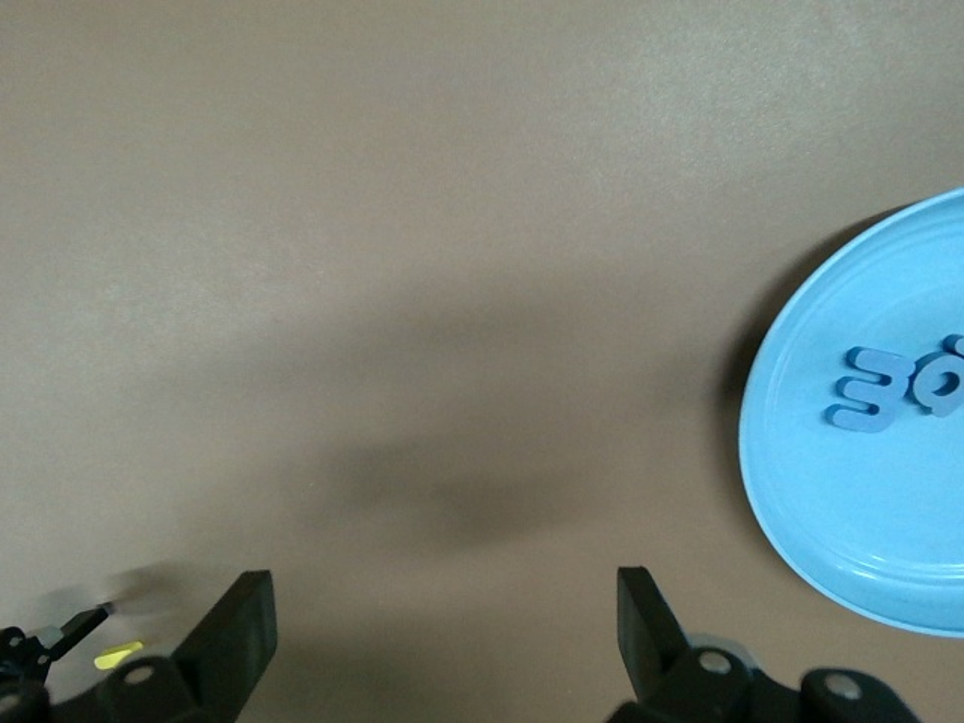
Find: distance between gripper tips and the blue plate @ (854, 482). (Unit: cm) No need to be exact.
21 centimetres

